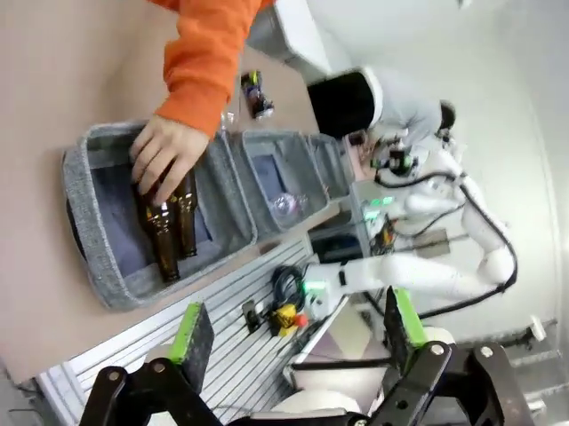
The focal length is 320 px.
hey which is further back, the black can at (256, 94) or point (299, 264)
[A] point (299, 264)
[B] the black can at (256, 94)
A

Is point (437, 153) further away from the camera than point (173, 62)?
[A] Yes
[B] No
A

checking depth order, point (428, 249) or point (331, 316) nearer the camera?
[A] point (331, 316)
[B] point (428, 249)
A

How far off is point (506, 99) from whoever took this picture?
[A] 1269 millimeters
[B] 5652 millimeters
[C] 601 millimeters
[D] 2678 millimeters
D

